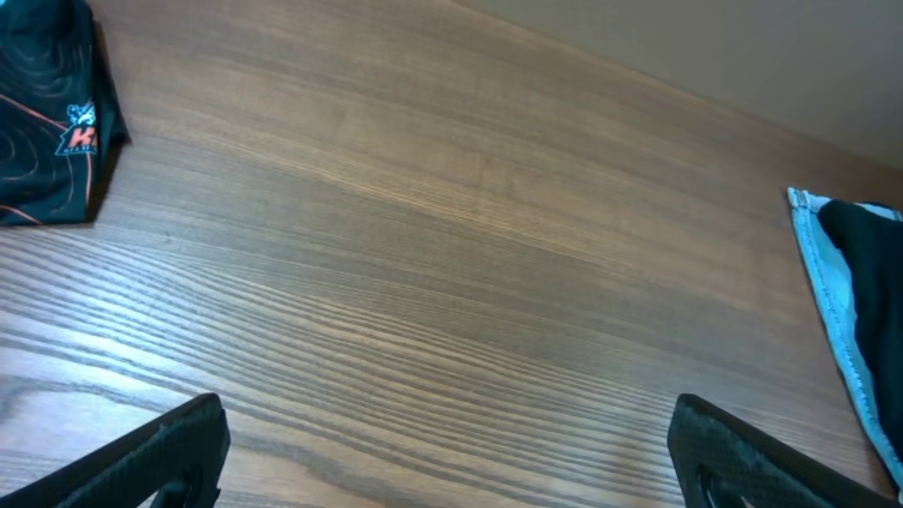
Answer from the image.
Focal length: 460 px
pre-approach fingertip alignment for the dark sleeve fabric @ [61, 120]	0.323 m left and 0.008 m up
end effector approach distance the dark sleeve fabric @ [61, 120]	0.312 m
